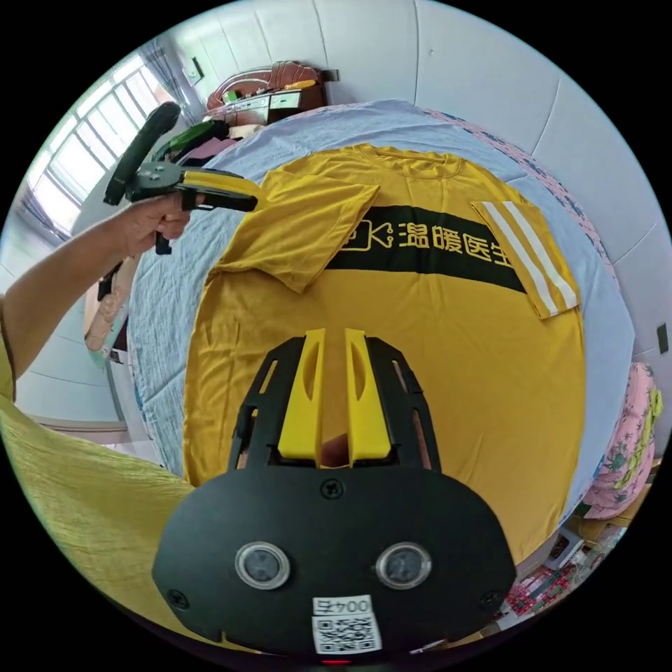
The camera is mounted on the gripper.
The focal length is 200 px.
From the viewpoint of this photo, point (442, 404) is 0.182 m away.
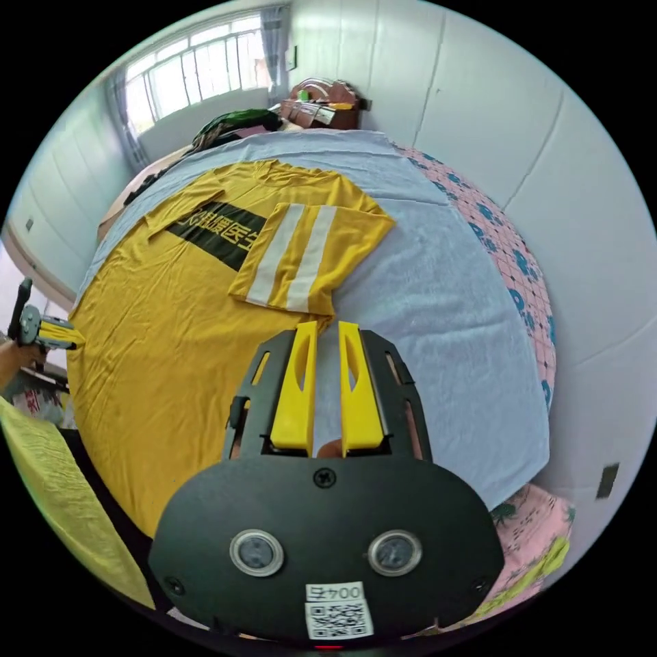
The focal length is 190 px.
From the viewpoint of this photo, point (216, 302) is 0.236 m away.
